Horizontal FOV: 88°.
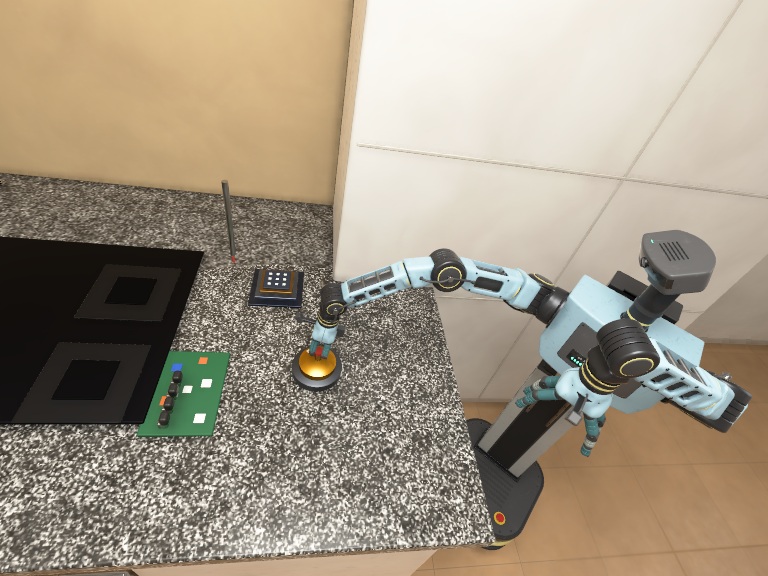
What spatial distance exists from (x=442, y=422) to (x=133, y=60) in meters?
1.59

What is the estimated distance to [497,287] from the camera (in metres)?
1.06

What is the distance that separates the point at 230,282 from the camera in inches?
55.83

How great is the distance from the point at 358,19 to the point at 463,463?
4.136 feet

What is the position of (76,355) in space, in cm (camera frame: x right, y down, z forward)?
(-84.9, 18.6, 109.9)

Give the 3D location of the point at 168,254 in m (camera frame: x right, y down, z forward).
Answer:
(-0.778, -0.121, 1.437)

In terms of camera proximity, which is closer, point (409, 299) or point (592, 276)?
point (409, 299)

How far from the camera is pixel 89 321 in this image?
3.891 ft

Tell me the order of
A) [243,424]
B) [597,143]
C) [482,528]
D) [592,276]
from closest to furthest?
[482,528], [243,424], [597,143], [592,276]

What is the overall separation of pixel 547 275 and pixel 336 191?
93.0cm

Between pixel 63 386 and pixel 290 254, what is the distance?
814 millimetres

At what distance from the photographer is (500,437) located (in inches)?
66.85

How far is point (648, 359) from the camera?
0.56m

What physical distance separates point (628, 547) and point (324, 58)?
2508mm

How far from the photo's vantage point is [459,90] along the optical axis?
1.06 meters

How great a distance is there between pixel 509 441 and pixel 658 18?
1.49 m

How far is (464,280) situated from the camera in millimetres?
1008

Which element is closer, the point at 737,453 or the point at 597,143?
the point at 597,143

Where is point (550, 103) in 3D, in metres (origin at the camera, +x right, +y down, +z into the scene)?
(0.463, -0.513, 1.107)

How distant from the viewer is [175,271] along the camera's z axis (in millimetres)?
1380

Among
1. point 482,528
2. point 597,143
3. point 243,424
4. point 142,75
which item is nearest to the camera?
point 482,528

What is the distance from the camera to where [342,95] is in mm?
1523

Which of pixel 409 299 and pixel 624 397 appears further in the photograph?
pixel 409 299
